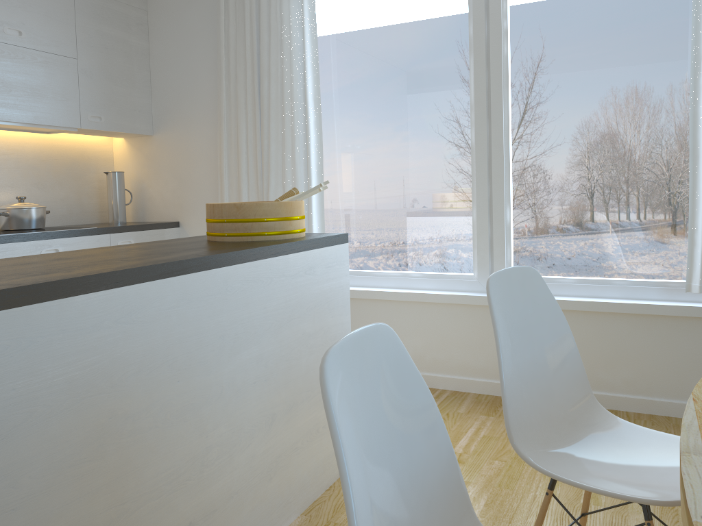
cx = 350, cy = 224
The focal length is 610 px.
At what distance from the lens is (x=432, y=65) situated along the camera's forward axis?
134 inches

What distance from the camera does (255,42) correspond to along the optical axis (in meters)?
3.72

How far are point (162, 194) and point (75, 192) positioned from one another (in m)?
0.57

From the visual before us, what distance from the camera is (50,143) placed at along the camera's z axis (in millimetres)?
3930

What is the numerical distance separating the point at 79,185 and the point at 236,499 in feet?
9.83

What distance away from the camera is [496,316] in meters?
1.50

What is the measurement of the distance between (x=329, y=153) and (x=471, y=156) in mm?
894

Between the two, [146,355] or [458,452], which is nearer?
[146,355]

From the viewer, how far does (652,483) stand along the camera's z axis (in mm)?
1331

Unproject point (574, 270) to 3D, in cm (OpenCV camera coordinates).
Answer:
(116, 24, 314)

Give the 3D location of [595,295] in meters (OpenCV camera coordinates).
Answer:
(1.24, 0.36, 3.07)

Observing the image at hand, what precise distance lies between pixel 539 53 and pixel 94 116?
267 centimetres

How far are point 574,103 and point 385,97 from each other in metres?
1.05

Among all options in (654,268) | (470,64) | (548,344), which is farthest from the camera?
(470,64)

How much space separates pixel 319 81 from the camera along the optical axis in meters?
3.60

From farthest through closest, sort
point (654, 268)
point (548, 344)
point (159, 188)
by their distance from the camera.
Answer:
point (159, 188) → point (654, 268) → point (548, 344)

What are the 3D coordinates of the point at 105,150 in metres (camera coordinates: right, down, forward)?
(-1.75, -0.53, 4.34)

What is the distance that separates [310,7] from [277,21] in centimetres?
22

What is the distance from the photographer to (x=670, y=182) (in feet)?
9.59

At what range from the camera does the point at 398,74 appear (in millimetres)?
3498

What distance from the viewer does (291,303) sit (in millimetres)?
2059

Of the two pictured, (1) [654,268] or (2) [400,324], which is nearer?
(1) [654,268]

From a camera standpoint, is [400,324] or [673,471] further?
[400,324]
